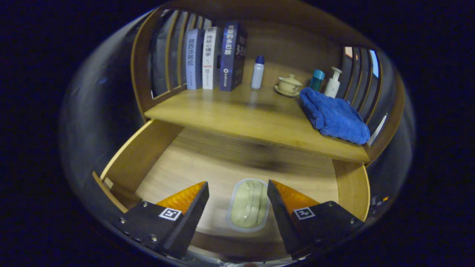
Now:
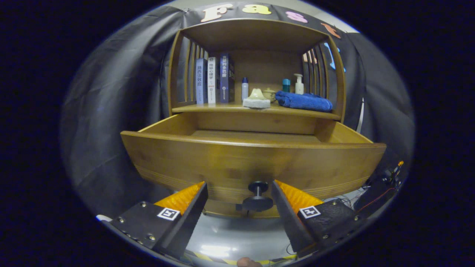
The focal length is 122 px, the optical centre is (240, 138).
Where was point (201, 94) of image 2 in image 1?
[193, 76]
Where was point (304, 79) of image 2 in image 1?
[342, 76]
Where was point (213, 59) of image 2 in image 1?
[213, 29]
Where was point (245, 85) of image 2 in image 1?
[259, 67]
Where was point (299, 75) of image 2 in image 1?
[337, 70]
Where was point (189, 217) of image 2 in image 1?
on the gripper
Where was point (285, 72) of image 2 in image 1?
[317, 59]
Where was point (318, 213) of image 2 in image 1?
on the gripper
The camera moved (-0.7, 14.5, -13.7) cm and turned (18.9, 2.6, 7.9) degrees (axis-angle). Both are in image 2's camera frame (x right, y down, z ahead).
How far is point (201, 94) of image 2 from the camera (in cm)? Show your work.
Same point in image 1: (193, 76)
Lens distortion: too large to triangulate
Depth ≈ 47.5 cm
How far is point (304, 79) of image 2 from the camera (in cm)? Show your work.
Same point in image 1: (342, 76)
Lens distortion: too large to triangulate
Depth ≈ 51.3 cm
